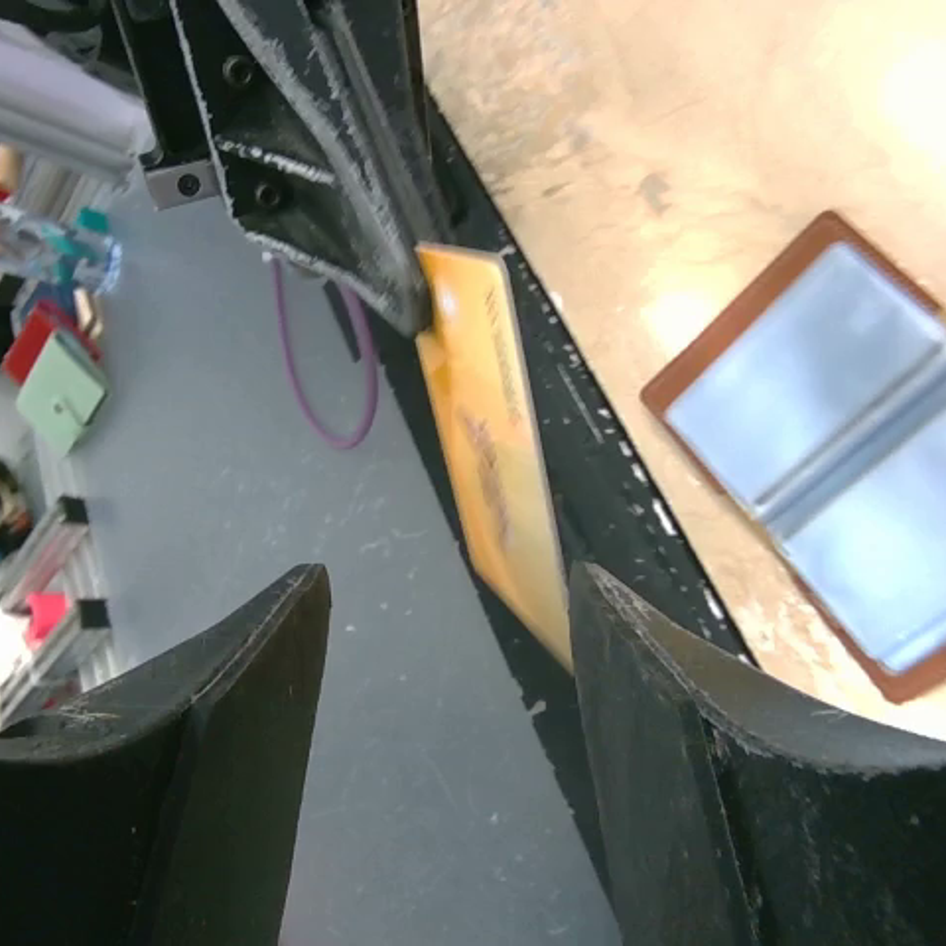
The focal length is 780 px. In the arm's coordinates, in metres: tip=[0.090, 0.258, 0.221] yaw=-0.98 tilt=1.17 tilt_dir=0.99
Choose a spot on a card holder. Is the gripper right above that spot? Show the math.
Card holder: at (872, 438)
Where the gripper would land: (517, 579)
Offset right in the image ≈ 0.030 m
Offset up in the image ≈ 0.051 m
Image right, in the arm's axes = (cos(yaw), sin(yaw)) = (cos(-0.98), sin(-0.98)) = (0.557, -0.830)
Image up, in the arm's axes = (-sin(yaw), cos(yaw)) = (0.830, 0.557)
Move = offset right * image right + offset up * image up = 0.030 * (0.557, -0.830) + 0.051 * (0.830, 0.557) = (0.059, 0.004) m
Target = tip + move = (0.090, 0.258) + (0.059, 0.004) = (0.149, 0.262) m
Distance to move = sqrt(0.059^2 + 0.004^2) = 0.059 m
Lined up (within 0.02 m)? 0.059 >= 0.02, so no
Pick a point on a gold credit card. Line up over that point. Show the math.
Gold credit card: at (468, 349)
Where the gripper would land: (517, 579)
Offset right in the image ≈ 0.010 m, after correcting for the viewing angle (in raw pixels, the point is left of the landing spot)
Offset up in the image ≈ 0.042 m
Image right, in the arm's axes = (cos(yaw), sin(yaw)) = (cos(-0.98), sin(-0.98)) = (0.557, -0.830)
Image up, in the arm's axes = (-sin(yaw), cos(yaw)) = (0.830, 0.557)
Move = offset right * image right + offset up * image up = 0.010 * (0.557, -0.830) + 0.042 * (0.830, 0.557) = (0.040, 0.015) m
Target = tip + move = (0.090, 0.258) + (0.040, 0.015) = (0.130, 0.273) m
Distance to move = sqrt(0.040^2 + 0.015^2) = 0.043 m
Lined up to begin with (within 0.02 m)? 0.043 >= 0.02, so no
